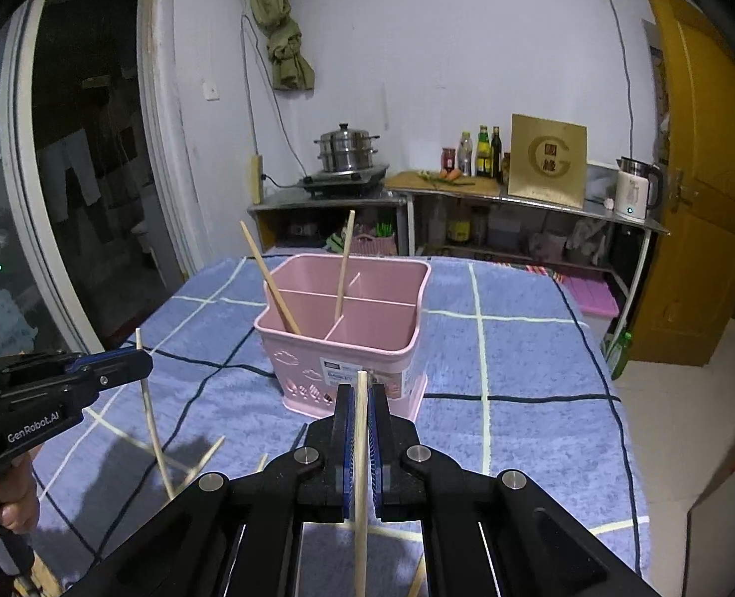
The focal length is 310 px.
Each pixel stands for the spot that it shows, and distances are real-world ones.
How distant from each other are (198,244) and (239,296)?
82.2 cm

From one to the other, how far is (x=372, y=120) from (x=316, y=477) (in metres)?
1.66

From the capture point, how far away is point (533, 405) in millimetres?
280

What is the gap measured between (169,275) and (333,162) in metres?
1.36

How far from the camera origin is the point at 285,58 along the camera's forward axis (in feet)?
3.99

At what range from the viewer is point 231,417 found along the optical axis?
302 mm

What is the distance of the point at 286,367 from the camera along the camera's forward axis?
28.1cm

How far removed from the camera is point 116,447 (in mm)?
251

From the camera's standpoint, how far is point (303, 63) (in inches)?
50.27

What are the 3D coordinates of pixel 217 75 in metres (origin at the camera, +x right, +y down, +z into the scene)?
(-0.636, -0.984, 0.951)

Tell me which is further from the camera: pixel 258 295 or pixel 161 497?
pixel 258 295

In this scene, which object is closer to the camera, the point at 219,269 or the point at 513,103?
the point at 219,269

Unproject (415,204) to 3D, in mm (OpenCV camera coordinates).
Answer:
(188, -370, 1159)

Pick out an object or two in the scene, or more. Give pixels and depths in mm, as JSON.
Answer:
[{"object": "pink chopstick basket", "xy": [360, 352], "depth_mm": 230}]

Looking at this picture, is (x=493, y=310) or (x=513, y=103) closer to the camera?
(x=493, y=310)

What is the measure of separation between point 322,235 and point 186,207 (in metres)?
0.65

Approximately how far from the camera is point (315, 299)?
0.28m

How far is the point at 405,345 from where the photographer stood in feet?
0.89
